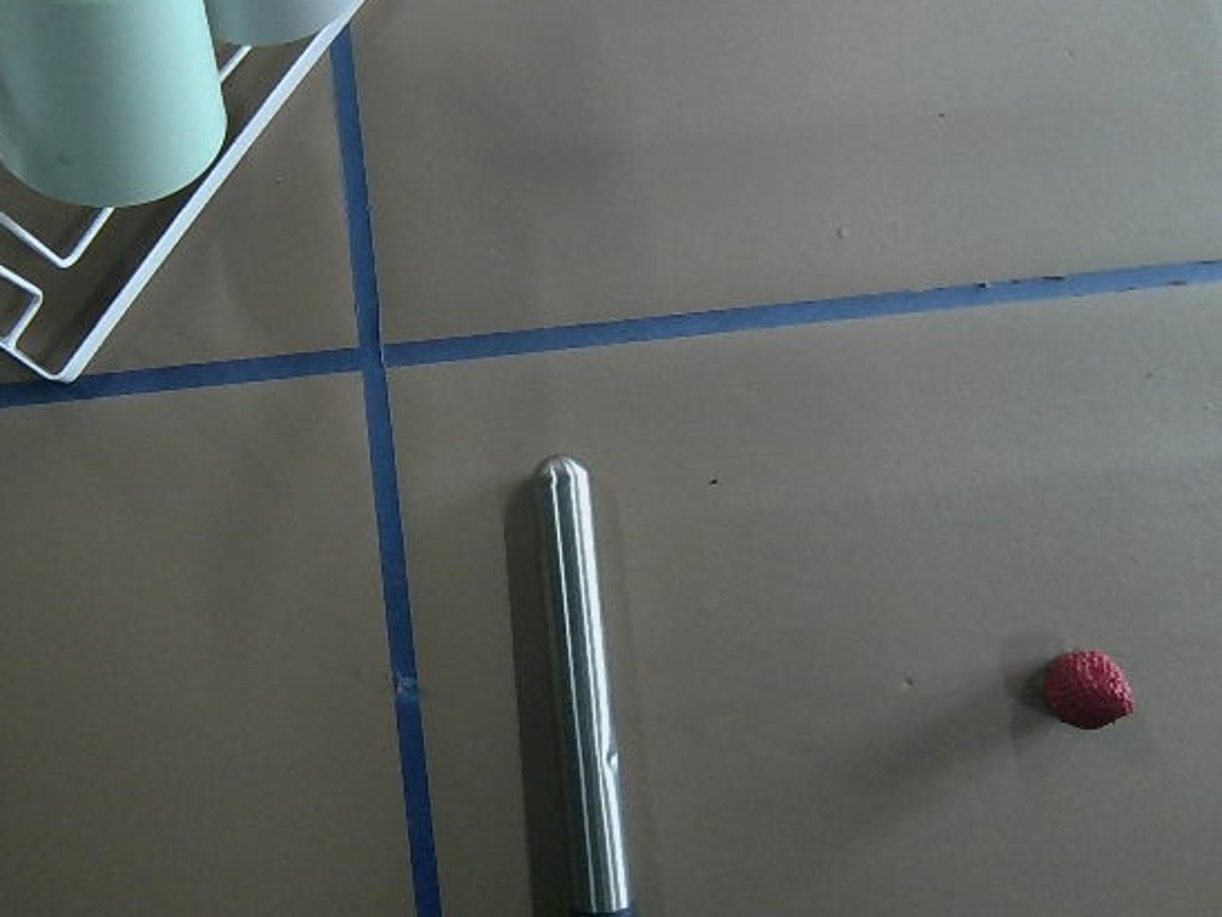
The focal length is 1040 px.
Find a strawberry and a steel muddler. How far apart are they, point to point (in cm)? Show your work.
Strawberry: pixel (1084, 686), depth: about 40.7 cm
Steel muddler: pixel (583, 695), depth: about 40.3 cm
Gap across the image: about 19.8 cm
Depth gap = 40.7 - 40.3 = 0.4 cm
Straight-line distance = sqrt(gap across the image^2 + depth gap^2) = sqrt(19.8^2 + 0.4^2) = 19.8 cm
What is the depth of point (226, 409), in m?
0.422
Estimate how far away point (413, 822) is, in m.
0.409
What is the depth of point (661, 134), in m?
0.446
